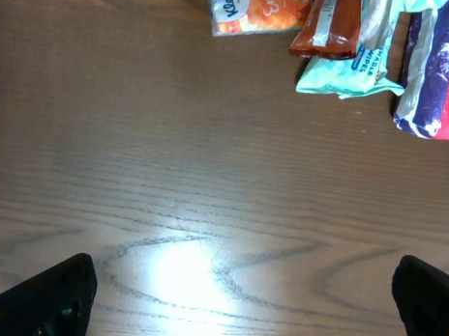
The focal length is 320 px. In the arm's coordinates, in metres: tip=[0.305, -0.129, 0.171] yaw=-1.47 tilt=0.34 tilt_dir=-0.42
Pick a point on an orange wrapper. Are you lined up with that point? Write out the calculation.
Orange wrapper: pixel (252, 11)
Spot straight below the gripper: (205, 167)
Offset right in the picture ≈ 0.032 m
Offset up in the picture ≈ 0.119 m
Picture right, in the arm's axes = (cos(yaw), sin(yaw)) = (cos(-1.47), sin(-1.47)) = (0.101, -0.995)
Picture up, in the arm's axes = (-sin(yaw), cos(yaw)) = (0.995, 0.101)
Move = offset right × picture right + offset up × picture up = 0.032 × (0.101, -0.995) + 0.119 × (0.995, 0.101) = (0.122, -0.020) m
Target = tip + move = (0.305, -0.129) + (0.122, -0.020) = (0.427, -0.149) m
Length of the move = √(0.122² + (-0.020)²) = 0.124 m
Lined up (within 0.02 m)? 0.124 ≥ 0.02, so no
